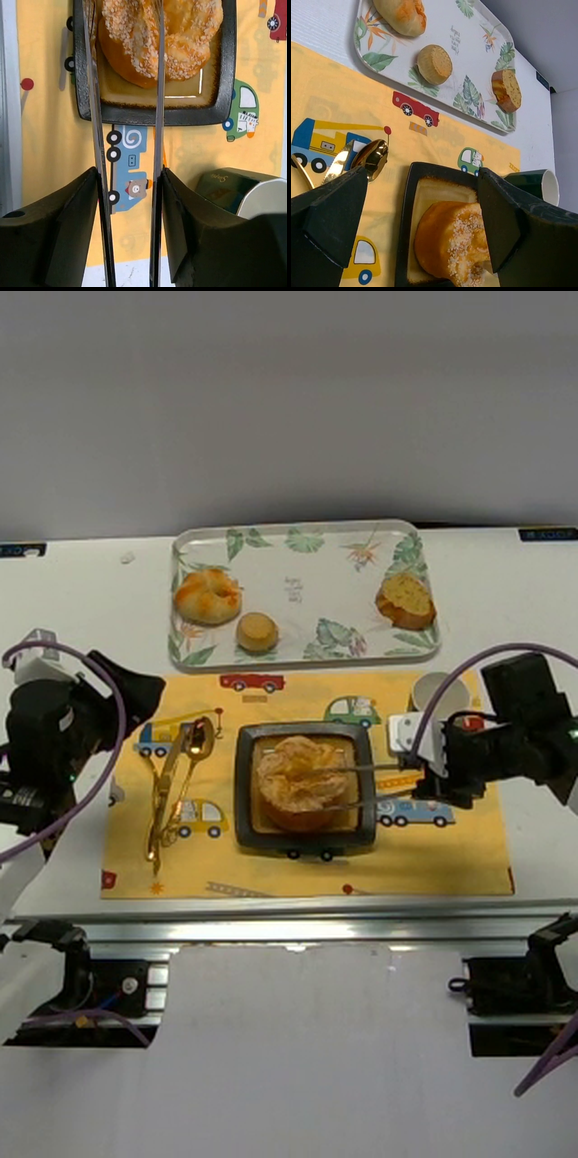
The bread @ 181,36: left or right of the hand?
Right.
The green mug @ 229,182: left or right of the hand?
Right.
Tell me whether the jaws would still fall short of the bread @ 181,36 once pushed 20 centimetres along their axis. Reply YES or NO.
NO.
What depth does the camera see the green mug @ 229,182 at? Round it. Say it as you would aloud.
Twenty-six centimetres.
